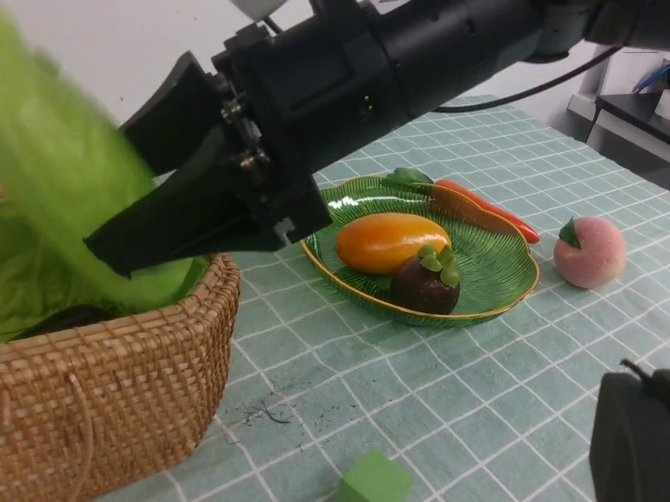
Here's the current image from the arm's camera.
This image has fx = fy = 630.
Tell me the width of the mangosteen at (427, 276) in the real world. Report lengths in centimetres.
Something like 6 centimetres.

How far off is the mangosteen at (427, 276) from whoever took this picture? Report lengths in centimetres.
It's 56 centimetres away.

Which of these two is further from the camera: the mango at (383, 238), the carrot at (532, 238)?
The carrot is further away.

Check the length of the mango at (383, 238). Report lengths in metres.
around 0.10 metres

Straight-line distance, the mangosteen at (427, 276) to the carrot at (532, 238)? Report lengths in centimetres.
About 22 centimetres, straight-line.

